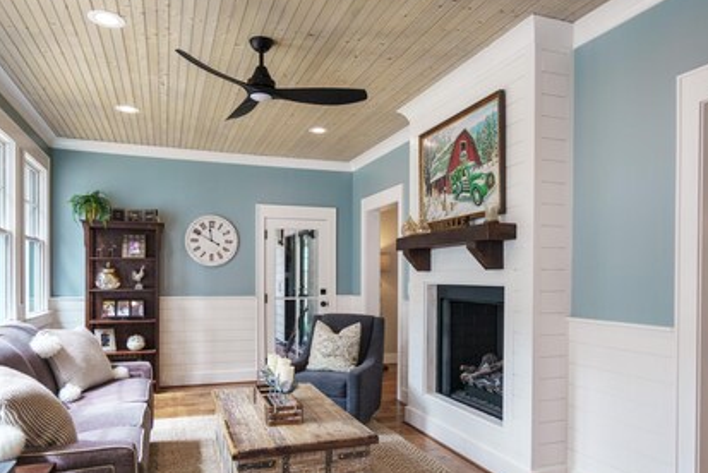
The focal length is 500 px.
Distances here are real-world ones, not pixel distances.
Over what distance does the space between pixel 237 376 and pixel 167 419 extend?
5.21 ft

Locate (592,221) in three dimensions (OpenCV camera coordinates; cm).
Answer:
(133, -7, 284)

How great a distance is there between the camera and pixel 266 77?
3160 millimetres

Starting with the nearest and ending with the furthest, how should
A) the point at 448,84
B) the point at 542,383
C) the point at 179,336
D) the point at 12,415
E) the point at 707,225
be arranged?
the point at 12,415
the point at 707,225
the point at 542,383
the point at 448,84
the point at 179,336

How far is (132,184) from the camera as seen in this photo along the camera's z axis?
562 centimetres

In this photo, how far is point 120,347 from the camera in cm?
536

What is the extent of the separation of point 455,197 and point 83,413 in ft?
8.93

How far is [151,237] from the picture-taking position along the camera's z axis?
554cm

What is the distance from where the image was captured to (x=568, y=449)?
9.41 ft

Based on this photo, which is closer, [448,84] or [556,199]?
[556,199]

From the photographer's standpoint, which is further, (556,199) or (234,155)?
(234,155)

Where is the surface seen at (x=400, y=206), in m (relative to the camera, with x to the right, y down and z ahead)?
(0.46, -0.28, 5.10)

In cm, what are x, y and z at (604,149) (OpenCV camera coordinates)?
(136, -46, 281)

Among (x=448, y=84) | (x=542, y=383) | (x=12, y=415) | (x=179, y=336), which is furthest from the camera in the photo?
(x=179, y=336)

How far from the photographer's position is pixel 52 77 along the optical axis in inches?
149

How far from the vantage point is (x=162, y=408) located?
4.59 meters

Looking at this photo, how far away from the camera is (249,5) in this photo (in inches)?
110

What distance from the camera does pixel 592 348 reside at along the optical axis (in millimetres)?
2764

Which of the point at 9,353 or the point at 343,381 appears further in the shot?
the point at 343,381

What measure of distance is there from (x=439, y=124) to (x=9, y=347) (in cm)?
316

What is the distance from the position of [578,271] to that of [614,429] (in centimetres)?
88

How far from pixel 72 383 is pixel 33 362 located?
0.31 meters

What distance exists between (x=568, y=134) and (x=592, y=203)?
446 millimetres
